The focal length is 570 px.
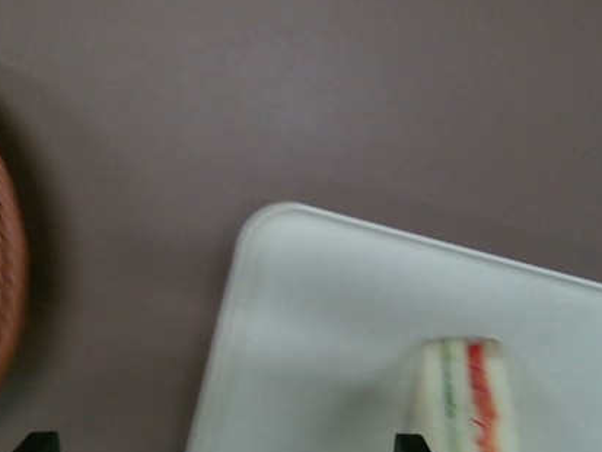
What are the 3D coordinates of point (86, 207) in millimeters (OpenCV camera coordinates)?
(-143, -12, 371)

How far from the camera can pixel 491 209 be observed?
1.196ft

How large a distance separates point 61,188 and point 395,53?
0.760 ft

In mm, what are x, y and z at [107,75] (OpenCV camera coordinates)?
(-125, -97, 363)

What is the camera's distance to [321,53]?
1.176 feet

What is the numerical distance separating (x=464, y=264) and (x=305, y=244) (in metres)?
0.103

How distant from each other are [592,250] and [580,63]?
0.115m

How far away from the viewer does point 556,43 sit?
0.354 metres

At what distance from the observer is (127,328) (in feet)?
1.242

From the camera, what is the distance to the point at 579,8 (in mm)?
351

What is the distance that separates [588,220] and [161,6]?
300 mm

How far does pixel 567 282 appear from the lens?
0.367 meters

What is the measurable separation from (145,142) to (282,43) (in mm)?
107

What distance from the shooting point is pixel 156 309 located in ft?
1.237

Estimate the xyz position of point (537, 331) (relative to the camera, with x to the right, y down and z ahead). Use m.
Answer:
(0.153, 0.069, 0.370)

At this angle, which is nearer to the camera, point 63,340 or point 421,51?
point 421,51

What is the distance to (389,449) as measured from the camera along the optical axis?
0.381 meters

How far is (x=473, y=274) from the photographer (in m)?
0.368

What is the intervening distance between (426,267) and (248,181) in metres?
0.128
